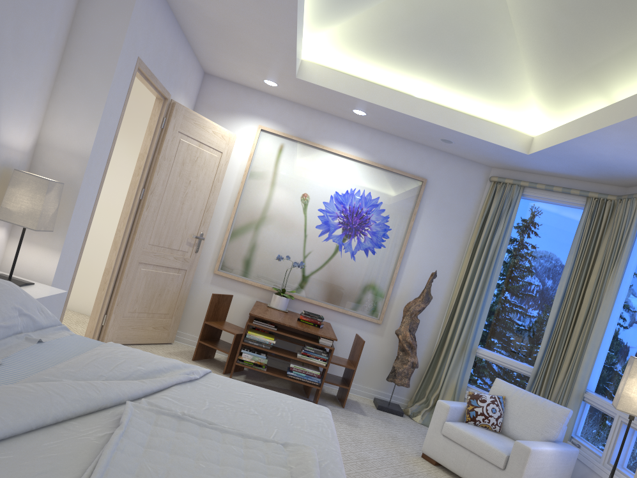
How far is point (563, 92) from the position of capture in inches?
162

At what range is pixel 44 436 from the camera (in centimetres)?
160

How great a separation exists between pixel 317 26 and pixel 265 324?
2.32 m

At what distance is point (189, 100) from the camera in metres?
5.12

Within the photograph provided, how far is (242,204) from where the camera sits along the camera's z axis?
538cm

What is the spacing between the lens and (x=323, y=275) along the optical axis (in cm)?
542

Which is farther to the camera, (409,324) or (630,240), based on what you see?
(409,324)

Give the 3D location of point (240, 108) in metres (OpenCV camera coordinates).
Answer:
(-0.73, -1.23, 5.40)

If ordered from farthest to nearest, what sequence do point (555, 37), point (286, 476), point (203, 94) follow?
point (203, 94) > point (555, 37) > point (286, 476)

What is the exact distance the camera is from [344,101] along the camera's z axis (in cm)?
483

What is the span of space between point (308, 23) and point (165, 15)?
1017 mm

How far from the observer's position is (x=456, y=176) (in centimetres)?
549

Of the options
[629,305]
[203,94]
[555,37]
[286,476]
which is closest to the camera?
[286,476]

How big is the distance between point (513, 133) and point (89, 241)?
3.90 meters

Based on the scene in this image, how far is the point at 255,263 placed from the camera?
539 cm

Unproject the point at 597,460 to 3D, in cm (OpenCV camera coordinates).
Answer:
(198, 158, 394)

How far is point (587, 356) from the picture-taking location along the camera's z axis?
4.36m

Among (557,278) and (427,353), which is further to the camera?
(427,353)

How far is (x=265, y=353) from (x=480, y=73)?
278 centimetres

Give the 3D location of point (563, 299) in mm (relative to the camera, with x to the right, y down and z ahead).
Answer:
(2095, 516, 4799)

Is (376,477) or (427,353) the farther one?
(427,353)

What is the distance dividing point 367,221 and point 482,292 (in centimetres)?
127

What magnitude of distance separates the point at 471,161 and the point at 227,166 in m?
2.33
